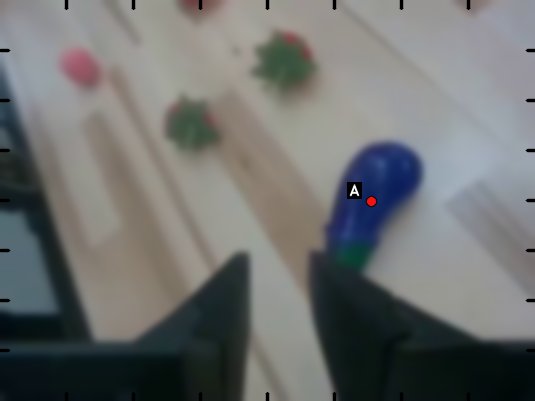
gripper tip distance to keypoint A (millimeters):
92
